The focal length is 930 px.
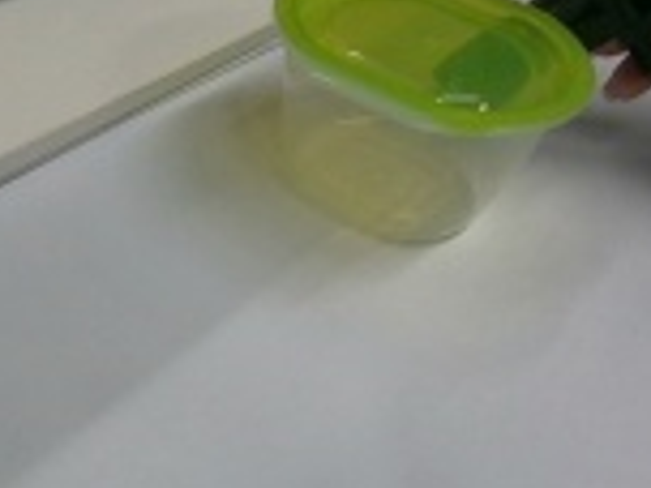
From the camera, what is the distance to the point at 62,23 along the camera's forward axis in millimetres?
345

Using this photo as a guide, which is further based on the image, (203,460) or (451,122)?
(451,122)

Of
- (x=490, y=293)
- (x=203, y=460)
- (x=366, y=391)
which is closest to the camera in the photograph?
(x=203, y=460)

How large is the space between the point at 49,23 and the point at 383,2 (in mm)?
126

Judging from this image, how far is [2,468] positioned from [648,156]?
297 millimetres

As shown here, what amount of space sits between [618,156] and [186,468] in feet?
0.810

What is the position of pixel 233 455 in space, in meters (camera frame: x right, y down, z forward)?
(-0.024, 0.053, 0.234)

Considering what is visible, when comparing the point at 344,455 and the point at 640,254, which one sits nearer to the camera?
the point at 344,455

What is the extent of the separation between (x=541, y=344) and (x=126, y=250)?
13.0cm

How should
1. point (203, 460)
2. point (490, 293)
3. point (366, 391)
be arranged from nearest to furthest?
point (203, 460), point (366, 391), point (490, 293)

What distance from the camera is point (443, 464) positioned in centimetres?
25.1

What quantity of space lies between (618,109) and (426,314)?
187 mm

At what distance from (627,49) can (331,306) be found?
0.545ft

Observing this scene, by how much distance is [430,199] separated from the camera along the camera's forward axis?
0.308 metres

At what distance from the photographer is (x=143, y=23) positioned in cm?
36.1

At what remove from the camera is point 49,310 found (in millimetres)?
253

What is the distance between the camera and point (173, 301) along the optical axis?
0.880 ft

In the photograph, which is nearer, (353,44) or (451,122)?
(451,122)

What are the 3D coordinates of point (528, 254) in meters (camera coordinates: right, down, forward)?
(0.067, 0.003, 0.332)

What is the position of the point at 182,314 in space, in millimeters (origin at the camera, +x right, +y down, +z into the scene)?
(-42, 20, 265)

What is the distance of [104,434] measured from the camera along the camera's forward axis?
22.7cm

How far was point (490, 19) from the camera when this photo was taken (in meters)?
0.337

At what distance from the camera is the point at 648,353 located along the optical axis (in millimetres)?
308
